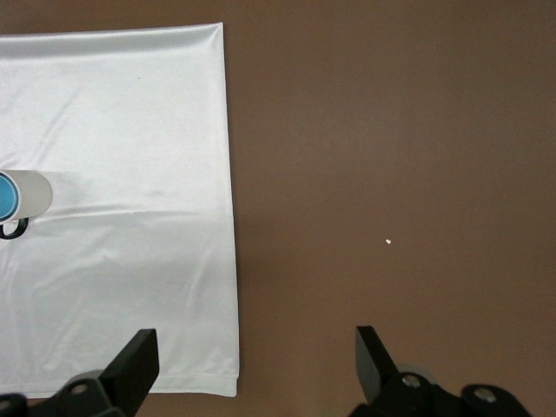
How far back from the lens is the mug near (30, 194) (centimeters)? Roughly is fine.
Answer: Approx. 58 centimeters.
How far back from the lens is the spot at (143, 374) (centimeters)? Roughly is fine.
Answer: Approx. 13 centimeters.
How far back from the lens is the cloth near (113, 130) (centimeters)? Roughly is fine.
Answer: Approx. 62 centimeters.
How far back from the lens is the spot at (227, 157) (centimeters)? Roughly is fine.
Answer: Approx. 63 centimeters.
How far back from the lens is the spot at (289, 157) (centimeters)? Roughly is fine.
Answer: Approx. 62 centimeters.
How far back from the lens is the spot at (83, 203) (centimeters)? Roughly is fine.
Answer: Approx. 64 centimeters.
